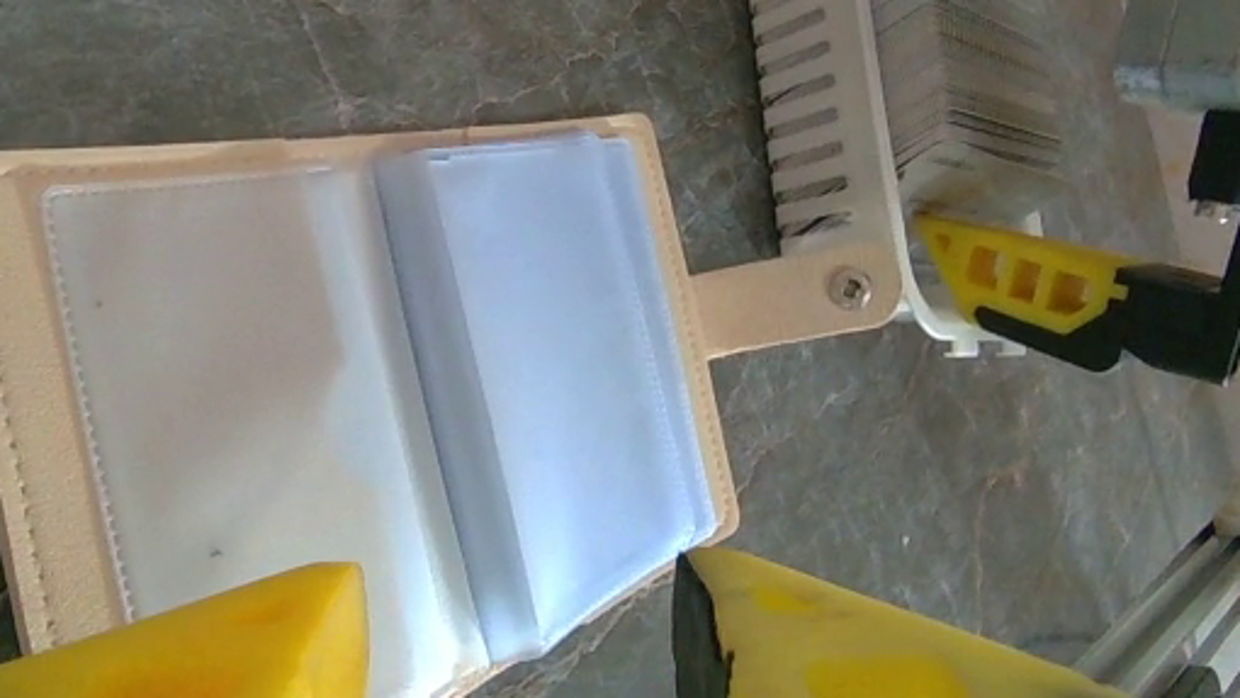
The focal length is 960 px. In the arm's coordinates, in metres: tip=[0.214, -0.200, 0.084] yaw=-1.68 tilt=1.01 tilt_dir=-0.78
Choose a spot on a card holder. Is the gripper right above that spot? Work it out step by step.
Card holder: pixel (327, 368)
Where the gripper would land: (206, 577)
Gap right in the image ≈ 0.020 m
Gap up in the image ≈ 0.032 m
Image right, in the arm's axes = (cos(yaw), sin(yaw)) = (cos(-1.68), sin(-1.68)) = (-0.109, -0.994)
Image up, in the arm's axes = (-sin(yaw), cos(yaw)) = (0.994, -0.109)
Move = gap right · image right + gap up · image up = 0.020 · (-0.109, -0.994) + 0.032 · (0.994, -0.109) = (0.030, -0.023) m
Goal = tip + move = (0.214, -0.200) + (0.030, -0.023) = (0.244, -0.223) m
Length of the move = √(0.030² + (-0.023)²) = 0.038 m
Lined up (within 0.02 m)? 0.038 ≥ 0.02, so no
